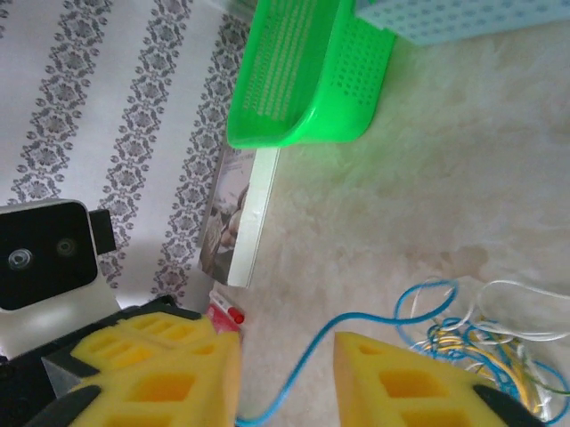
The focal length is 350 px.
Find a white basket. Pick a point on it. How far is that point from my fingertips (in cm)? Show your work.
Where the fingertips would meet: at (287, 349), depth ≈ 9.3 cm
White basket: at (422, 21), depth ≈ 30.0 cm
Forward = object depth - fingertip depth = 30.0 - 9.3 = 20.7 cm
Right of the fingertips ≈ 11.8 cm
Down from the fingertips ≈ -20.4 cm
Straight-line distance = sqrt(forward^2 + right^2 + down^2) = sqrt(20.7^2 + 11.8^2 + (-20.4)^2) = 31.4 cm
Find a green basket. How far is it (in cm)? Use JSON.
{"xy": [296, 75], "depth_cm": 55.6}
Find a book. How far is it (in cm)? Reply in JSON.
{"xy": [236, 211], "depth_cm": 58.0}
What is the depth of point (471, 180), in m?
0.28
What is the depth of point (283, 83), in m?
0.55
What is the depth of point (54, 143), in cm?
61.5
